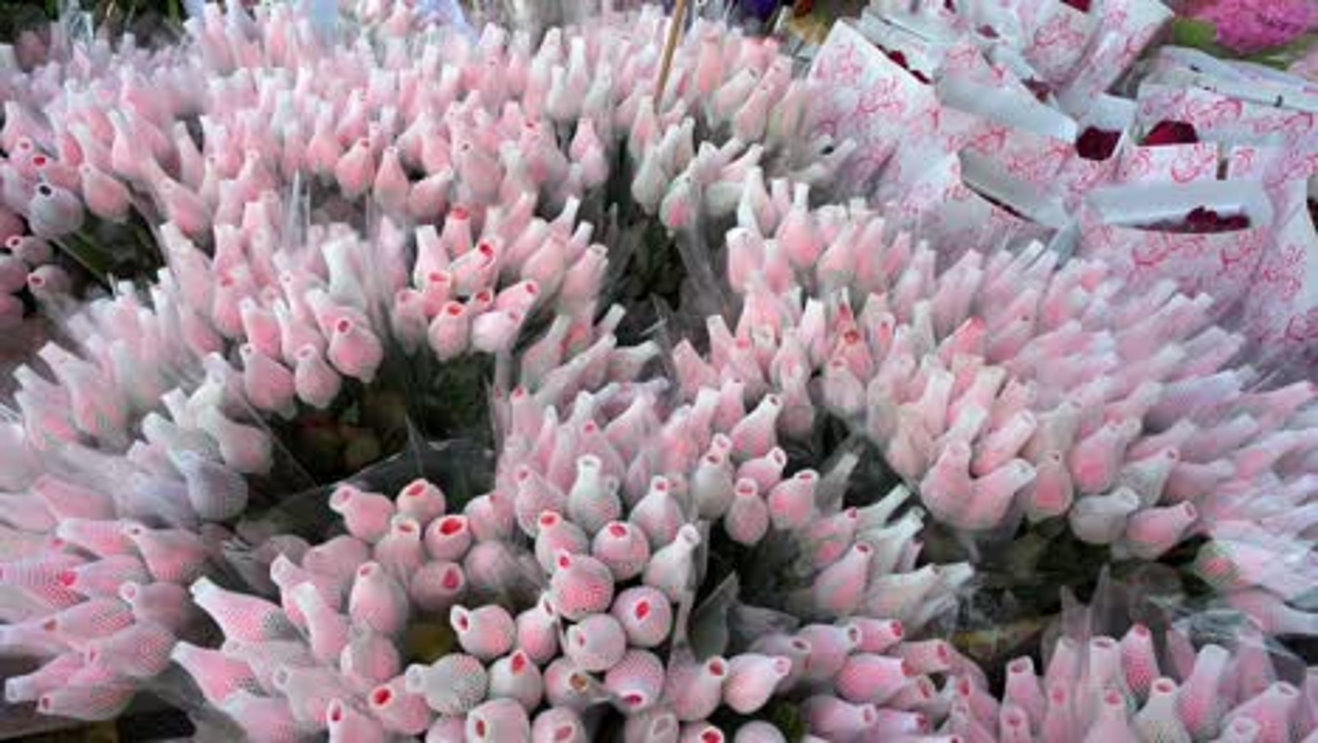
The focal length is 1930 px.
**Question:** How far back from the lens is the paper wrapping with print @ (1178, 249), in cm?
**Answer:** The camera is 144 cm from the paper wrapping with print @ (1178, 249).

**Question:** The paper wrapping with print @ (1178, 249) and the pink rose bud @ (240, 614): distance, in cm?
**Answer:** About 77 cm apart.

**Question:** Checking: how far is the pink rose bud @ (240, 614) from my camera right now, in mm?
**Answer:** Somewhere near 1027 mm.

